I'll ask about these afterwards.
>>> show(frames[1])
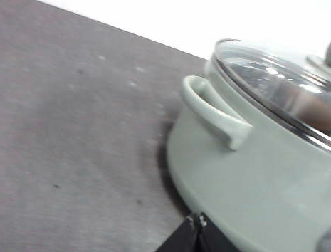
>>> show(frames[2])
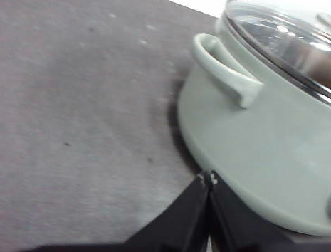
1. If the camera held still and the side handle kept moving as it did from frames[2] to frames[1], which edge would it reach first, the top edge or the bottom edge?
The bottom edge.
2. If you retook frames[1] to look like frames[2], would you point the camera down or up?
Down.
